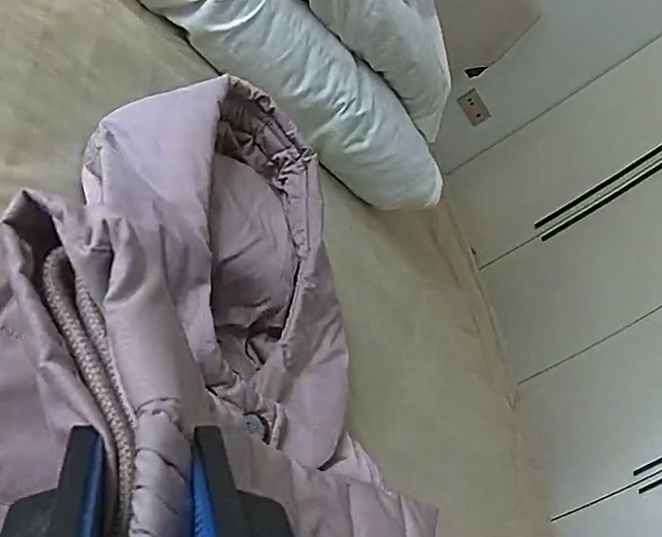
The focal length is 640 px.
[INFO] depth excess of point <640, 323> over point <356, 211>: 0.97 meters
[INFO] point <543, 285> to point <88, 132> straight line: 2.02 meters
[INFO] point <88, 132> camera range: 0.44 meters
[INFO] straight-line distance point <546, 154> to point <593, 109>: 0.28 meters
[INFO] distance from camera to point <655, 32>: 2.24 meters
[INFO] depth of point <543, 285>: 2.21 meters
[INFO] true distance point <356, 211> to point <640, 323>: 1.43 meters
